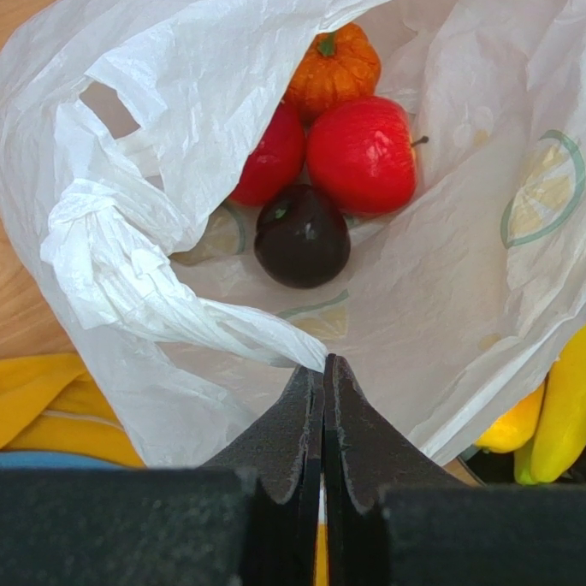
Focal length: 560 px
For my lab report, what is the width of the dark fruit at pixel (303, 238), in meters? Approximately 0.065 meters.
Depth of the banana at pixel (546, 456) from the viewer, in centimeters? Looks like 31.2 centimeters.
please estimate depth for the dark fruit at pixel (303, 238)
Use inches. Roughly 13.5 inches.
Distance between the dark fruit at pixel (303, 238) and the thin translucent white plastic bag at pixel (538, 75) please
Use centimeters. Around 16.4 centimeters, point to point.
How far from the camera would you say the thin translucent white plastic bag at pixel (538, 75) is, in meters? Somewhere near 0.312 meters.
